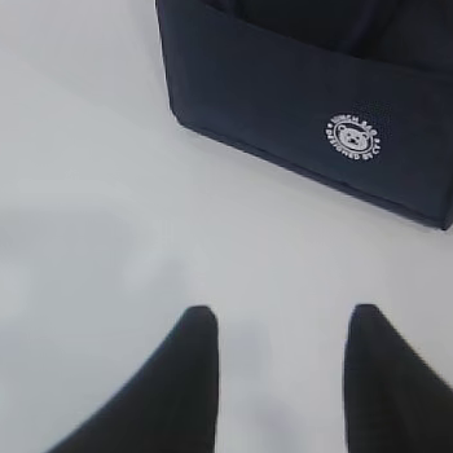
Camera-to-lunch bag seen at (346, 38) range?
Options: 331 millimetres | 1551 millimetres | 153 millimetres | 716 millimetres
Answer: 331 millimetres
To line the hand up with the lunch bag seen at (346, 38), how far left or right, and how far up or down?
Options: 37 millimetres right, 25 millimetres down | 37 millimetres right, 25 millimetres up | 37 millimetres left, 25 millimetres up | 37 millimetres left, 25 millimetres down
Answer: 37 millimetres right, 25 millimetres up
